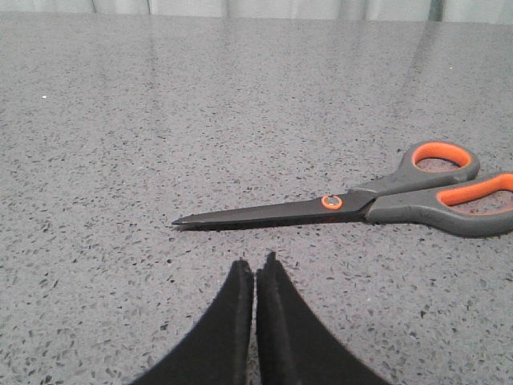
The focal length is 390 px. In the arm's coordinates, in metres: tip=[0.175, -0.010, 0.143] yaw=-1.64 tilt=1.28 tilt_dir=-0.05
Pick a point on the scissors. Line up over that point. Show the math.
Scissors: at (377, 203)
Spot straight below the gripper: (256, 366)
Error right in the picture ~ 0.064 m
Error up in the picture ~ 0.086 m
Picture right, in the arm's axes = (cos(yaw), sin(yaw)) = (cos(-1.64), sin(-1.64)) = (-0.069, -0.998)
Picture up, in the arm's axes = (-sin(yaw), cos(yaw)) = (0.998, -0.069)
Move = error right * picture right + error up * picture up = 0.064 * (-0.069, -0.998) + 0.086 * (0.998, -0.069) = (0.081, -0.070) m
New position = tip + move = (0.175, -0.010) + (0.081, -0.070) = (0.256, -0.080) m
Distance to move = sqrt(0.081**2 + (-0.070)**2) = 0.107 m
Lined up already (within 0.02 m)? 0.107 >= 0.02, so no
